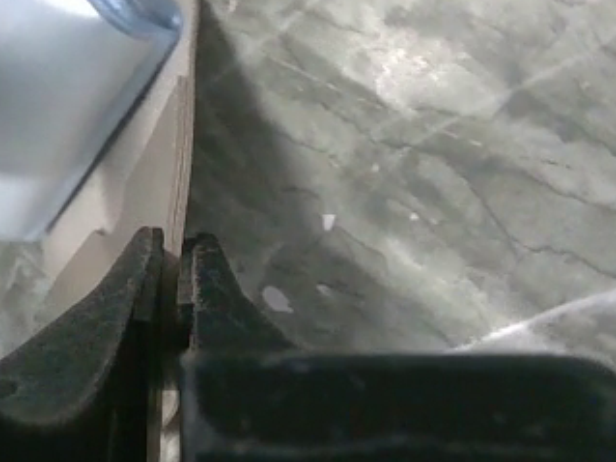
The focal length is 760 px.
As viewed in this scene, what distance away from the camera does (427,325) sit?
16.9 cm

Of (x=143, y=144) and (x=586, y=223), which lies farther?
(x=143, y=144)

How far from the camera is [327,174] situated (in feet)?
0.55

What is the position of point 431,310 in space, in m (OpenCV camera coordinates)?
(0.025, 0.016, 0.167)

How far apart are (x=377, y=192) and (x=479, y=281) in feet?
0.09

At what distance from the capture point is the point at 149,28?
0.16 m

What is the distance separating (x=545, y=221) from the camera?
0.480 feet

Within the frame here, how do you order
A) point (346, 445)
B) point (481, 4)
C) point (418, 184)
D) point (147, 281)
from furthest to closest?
1. point (418, 184)
2. point (481, 4)
3. point (147, 281)
4. point (346, 445)

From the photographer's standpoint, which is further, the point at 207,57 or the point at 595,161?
the point at 207,57

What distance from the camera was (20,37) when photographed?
16.5 cm

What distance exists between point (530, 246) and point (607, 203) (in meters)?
0.02

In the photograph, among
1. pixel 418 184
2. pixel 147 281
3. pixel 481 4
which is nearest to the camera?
pixel 147 281

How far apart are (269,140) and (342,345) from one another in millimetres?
51

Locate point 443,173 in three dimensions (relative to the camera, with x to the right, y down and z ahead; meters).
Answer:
(0.026, -0.012, 0.153)

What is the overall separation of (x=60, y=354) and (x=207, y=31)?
10.7cm

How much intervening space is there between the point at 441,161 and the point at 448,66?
0.062 ft

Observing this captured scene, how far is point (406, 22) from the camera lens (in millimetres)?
145

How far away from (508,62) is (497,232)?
3.3 centimetres

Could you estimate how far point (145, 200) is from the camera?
17.5cm

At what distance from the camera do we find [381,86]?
15.3cm

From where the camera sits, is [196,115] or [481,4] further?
[196,115]

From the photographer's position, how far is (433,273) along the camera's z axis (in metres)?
0.16

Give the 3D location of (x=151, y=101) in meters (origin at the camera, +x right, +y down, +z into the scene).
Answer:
(-0.038, -0.031, 0.179)
